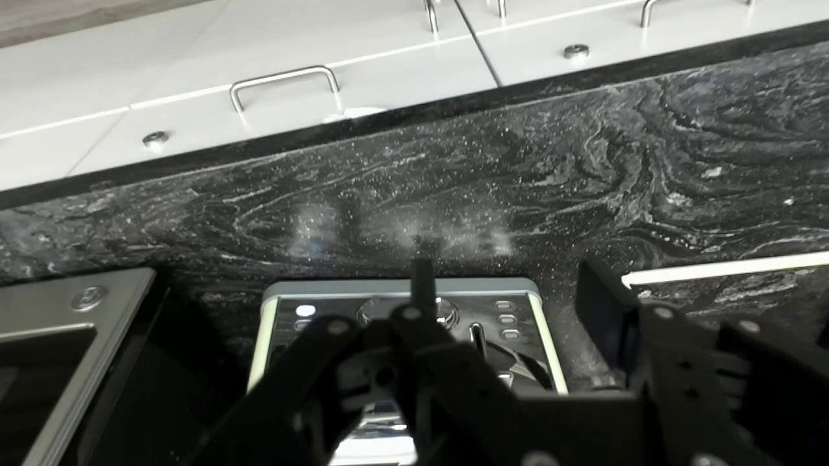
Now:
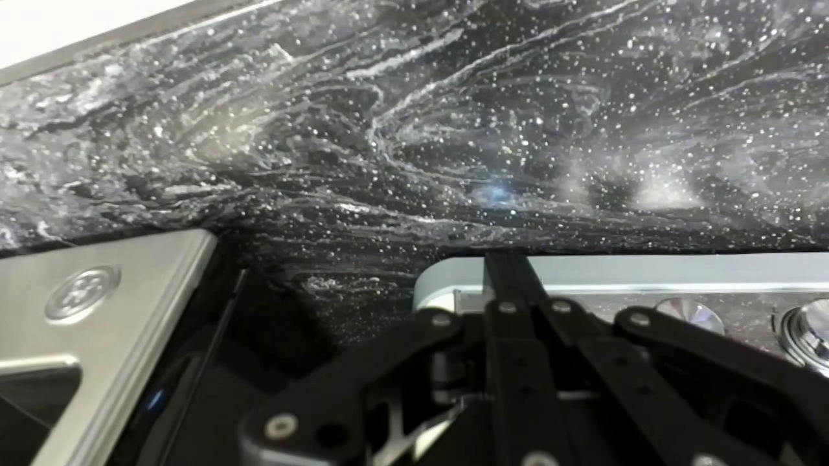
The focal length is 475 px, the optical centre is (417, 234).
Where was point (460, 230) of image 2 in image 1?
[285, 268]
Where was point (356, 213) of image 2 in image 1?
[230, 259]
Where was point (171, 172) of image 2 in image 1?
[132, 239]
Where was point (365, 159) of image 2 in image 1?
[233, 234]
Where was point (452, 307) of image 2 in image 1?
[275, 306]
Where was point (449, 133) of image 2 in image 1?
[272, 224]
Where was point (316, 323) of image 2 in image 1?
[210, 320]
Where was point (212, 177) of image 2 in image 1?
[154, 241]
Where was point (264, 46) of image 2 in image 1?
[184, 189]
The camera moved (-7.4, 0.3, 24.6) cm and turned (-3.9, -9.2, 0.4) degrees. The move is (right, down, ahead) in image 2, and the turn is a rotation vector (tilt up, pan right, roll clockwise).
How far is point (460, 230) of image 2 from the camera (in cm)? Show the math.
Match in image 1: (285, 268)
Lens distortion: small
Corrected for the turn = (285, 268) rotated by (3.9, 9.2, -0.4) degrees = (365, 236)
Disparity in x = 365 - 460 = -95 px
Pixels from centre = 365 - 417 = -52 px
Depth = (focal length * move right - pixels from centre * move ahead) / disparity = (475 * (-7.4) - (-52) * 24.6) / (-95) = (-3515 - (-1279.2)) / (-95) = -2235.8 / (-95) = 23.5 cm
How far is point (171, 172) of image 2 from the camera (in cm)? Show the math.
Match in image 1: (132, 239)
Lens distortion: small
Corrected for the turn = (132, 239) rotated by (3.9, 9.2, -0.4) degrees = (227, 209)
Disparity in x = 227 - 171 = 56 px
Pixels from centre = 227 - 417 = -190 px
Depth = (focal length * move right - pixels from centre * move ahead) / disparity = (475 * (-7.4) - (-190) * 24.6) / 56 = (-3515 - (-4674)) / 56 = 1159 / 56 = 20.7 cm
